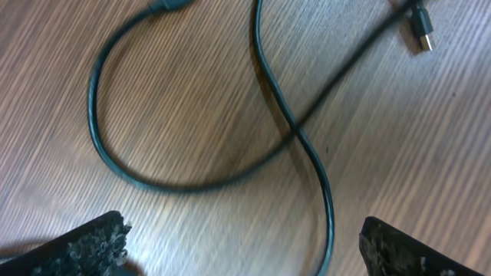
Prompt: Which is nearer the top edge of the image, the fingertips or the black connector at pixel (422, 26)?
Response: The black connector at pixel (422, 26).

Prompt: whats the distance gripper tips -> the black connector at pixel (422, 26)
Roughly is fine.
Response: Roughly 0.21 meters.

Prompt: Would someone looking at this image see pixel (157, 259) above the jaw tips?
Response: No.

